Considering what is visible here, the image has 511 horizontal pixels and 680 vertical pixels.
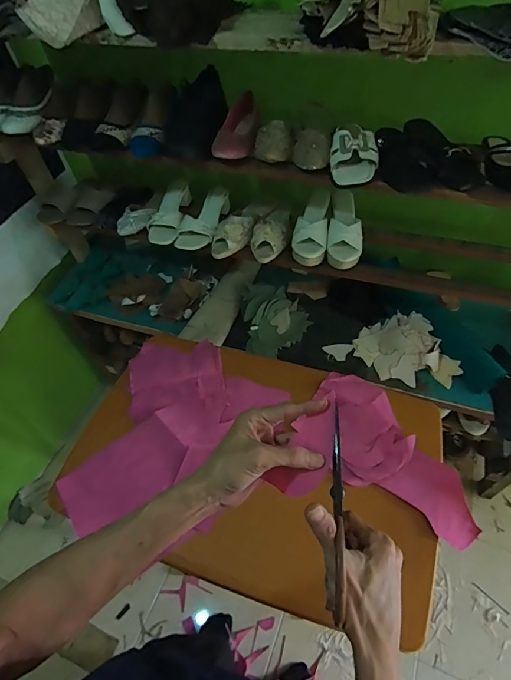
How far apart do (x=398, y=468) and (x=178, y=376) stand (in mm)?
528

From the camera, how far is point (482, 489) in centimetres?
145.9

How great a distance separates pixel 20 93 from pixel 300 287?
0.888m

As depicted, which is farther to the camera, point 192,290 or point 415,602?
point 192,290

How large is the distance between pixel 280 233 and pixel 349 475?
0.591 metres

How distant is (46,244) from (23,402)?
0.564 meters

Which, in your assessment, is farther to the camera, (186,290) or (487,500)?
(487,500)

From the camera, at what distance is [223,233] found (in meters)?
0.990

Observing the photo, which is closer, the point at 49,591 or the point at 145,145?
the point at 49,591

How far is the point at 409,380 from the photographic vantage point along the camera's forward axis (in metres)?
1.038

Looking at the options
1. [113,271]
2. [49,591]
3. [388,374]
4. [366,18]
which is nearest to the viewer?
[49,591]

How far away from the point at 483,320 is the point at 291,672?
119.3cm

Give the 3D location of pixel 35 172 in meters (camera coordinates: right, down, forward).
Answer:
(-0.652, -0.498, 1.165)

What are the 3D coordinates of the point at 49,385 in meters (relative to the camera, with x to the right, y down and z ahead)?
(-0.758, 0.166, 1.442)

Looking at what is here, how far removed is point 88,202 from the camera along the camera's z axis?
118.1 cm

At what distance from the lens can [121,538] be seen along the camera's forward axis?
390 millimetres

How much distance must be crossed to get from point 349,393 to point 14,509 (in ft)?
4.669

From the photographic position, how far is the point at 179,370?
96.1 centimetres

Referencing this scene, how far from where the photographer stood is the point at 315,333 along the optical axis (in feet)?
3.752

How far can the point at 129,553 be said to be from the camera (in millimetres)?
387

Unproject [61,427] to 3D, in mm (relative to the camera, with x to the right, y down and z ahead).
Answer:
(-767, 347, 1554)

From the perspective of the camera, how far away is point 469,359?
100.7 centimetres

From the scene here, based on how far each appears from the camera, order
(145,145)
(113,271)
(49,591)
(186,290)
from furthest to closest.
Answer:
(113,271), (186,290), (145,145), (49,591)
